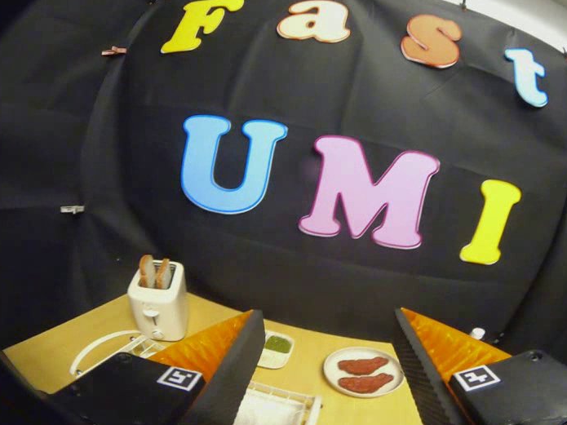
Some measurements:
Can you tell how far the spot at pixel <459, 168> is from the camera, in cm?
64.0 centimeters.

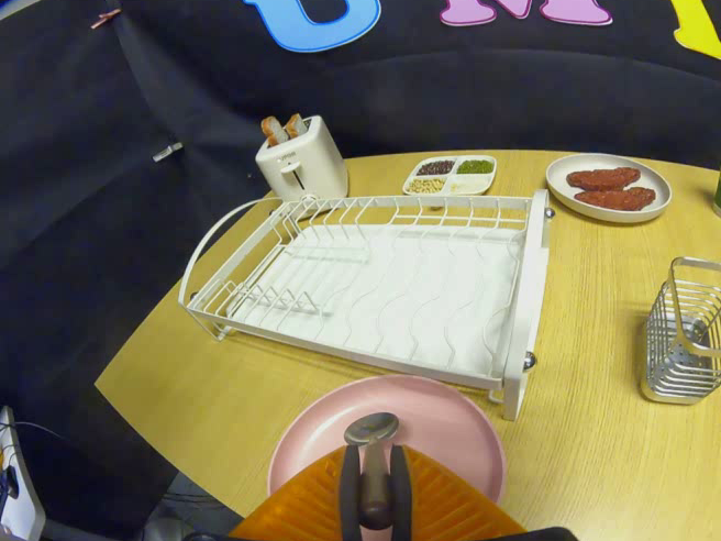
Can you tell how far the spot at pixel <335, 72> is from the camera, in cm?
70.6 centimeters.

